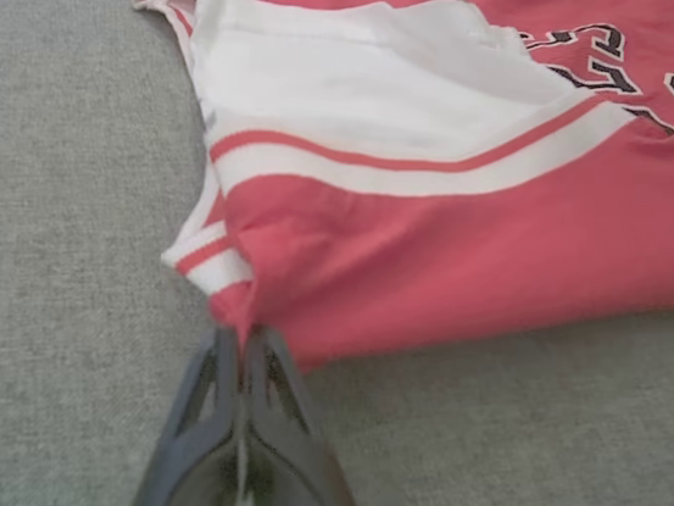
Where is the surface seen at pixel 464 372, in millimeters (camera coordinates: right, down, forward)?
(30, 28, 144)

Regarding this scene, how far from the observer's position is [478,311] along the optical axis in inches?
5.41

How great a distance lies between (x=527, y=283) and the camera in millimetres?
146

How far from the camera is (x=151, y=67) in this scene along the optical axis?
0.19m

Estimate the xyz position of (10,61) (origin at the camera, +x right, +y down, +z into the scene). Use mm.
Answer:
(-101, -60, 176)

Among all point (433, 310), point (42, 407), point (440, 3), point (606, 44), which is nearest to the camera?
point (42, 407)

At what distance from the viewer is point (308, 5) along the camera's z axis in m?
0.24

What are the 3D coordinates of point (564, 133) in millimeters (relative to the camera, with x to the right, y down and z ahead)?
(67, -36, 194)

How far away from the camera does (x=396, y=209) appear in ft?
0.47

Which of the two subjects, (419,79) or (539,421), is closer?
(539,421)

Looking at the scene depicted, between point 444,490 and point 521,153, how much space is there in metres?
0.10

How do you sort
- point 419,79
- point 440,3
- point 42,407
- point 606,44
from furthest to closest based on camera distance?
point 606,44 → point 440,3 → point 419,79 → point 42,407

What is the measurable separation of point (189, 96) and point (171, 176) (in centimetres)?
3.9

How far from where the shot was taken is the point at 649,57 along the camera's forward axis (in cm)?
28.6

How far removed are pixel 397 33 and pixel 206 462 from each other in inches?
7.43

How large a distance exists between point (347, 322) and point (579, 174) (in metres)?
0.10

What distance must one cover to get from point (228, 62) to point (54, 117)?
57 millimetres

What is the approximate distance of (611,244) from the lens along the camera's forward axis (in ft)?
0.54

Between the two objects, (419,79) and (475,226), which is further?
(419,79)

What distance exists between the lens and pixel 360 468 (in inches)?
4.74

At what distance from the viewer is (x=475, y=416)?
13.8cm

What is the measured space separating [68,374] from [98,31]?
0.14 m
